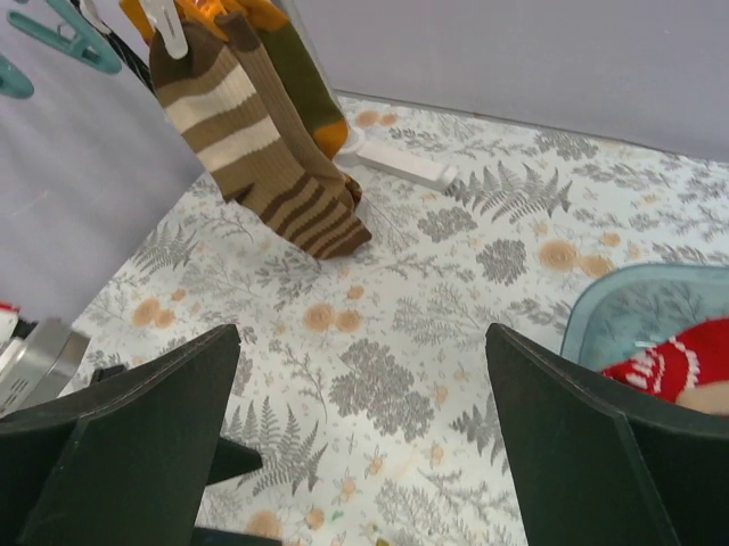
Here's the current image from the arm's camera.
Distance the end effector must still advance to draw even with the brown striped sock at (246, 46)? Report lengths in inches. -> 11.0 in.
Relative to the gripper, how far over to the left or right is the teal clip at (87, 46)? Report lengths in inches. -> Left by 6.6 in.
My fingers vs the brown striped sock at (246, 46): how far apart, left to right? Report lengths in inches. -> Left by 3.6 in.
